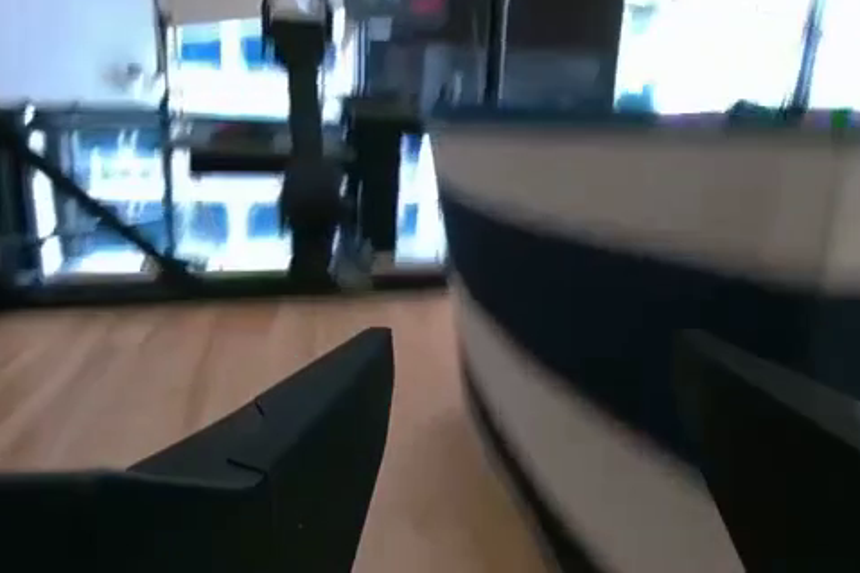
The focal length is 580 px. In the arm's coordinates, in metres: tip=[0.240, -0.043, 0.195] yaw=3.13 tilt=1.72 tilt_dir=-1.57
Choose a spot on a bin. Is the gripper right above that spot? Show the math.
Bin: pixel (650, 286)
Where the gripper would land: below the image
Gap right in the image: about 0.038 m
Gap up in the image: about 0.052 m
Image right, in the arm's axes = (cos(yaw), sin(yaw)) = (cos(3.13), sin(3.13)) = (-1.000, 0.012)
Image up, in the arm's axes = (-sin(yaw), cos(yaw)) = (-0.012, -1.000)
Move = gap right * image right + gap up * image up = 0.038 * (-1.000, 0.012) + 0.052 * (-0.012, -1.000) = (-0.039, -0.052) m
Goal = tip + move = (0.240, -0.043) + (-0.039, -0.052) = (0.201, -0.095) m
Distance to move = sqrt((-0.039)^2 + (-0.052)^2) = 0.065 m
Lined up (within 0.02 m)? 0.065 >= 0.02, so no
